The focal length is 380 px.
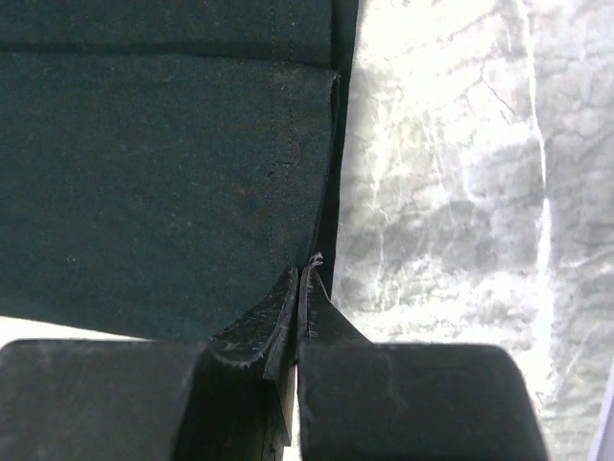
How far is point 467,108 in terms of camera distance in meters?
0.140

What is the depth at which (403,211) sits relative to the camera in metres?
0.158

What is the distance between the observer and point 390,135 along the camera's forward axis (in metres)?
0.147

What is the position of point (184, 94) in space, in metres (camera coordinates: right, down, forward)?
(-0.051, -0.053, 0.148)

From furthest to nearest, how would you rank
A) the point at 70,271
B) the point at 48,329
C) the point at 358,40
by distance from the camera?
the point at 48,329 > the point at 70,271 > the point at 358,40

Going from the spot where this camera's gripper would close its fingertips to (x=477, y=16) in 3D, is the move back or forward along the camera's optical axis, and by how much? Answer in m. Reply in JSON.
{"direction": "back", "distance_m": 0.022}

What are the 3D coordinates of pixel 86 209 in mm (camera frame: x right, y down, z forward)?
(-106, -9, 174)

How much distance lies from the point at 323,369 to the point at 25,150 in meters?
0.192

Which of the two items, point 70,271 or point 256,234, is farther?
point 70,271

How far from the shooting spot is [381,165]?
152 mm

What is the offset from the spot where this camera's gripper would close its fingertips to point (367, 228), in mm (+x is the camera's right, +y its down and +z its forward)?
(28, -19, 14)

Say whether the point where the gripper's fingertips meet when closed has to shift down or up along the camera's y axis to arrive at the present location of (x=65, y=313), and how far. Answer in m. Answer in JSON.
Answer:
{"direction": "down", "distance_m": 0.026}

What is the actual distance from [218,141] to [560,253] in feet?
0.493

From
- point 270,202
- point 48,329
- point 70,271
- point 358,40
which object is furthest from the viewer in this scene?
point 48,329

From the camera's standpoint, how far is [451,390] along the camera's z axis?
3.1 centimetres

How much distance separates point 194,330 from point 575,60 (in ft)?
0.640

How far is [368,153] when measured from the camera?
15.0 centimetres

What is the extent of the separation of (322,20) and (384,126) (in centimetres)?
4.4

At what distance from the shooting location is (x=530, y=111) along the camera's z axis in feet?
0.451

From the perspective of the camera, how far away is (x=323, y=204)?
159 millimetres

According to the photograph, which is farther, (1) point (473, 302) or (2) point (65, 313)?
(2) point (65, 313)

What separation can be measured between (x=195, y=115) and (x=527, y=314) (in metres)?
0.169

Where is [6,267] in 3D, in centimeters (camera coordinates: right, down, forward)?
(-15.6, 2.0, 18.9)

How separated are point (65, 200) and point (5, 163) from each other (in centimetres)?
3.0

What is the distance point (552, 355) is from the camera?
0.178 m

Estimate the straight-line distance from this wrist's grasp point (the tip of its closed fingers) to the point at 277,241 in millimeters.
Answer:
23
